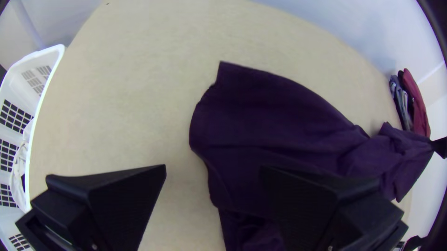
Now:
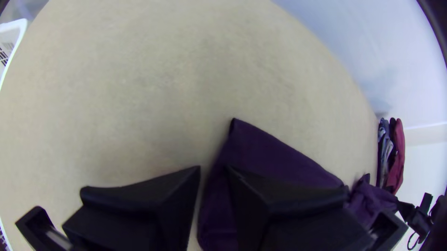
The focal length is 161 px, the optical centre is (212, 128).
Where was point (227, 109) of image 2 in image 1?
[212, 61]
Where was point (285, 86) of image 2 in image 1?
[256, 44]
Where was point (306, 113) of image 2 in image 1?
[282, 60]
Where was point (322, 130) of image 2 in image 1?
[306, 72]
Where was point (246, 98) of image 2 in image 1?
[224, 54]
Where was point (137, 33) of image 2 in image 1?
[149, 35]
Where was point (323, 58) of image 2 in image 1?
[295, 25]
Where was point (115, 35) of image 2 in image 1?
[137, 38]
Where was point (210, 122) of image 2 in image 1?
[201, 68]
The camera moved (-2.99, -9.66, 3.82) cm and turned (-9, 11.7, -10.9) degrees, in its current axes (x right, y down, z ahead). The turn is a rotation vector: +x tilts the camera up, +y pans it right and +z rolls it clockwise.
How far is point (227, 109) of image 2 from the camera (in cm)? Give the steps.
Match in image 1: (212, 61)
Lens distortion: too large to triangulate
Depth ≈ 12.9 cm
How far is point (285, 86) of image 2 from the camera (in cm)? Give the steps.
Match in image 1: (256, 44)
Lens distortion: too large to triangulate
Depth ≈ 15.7 cm
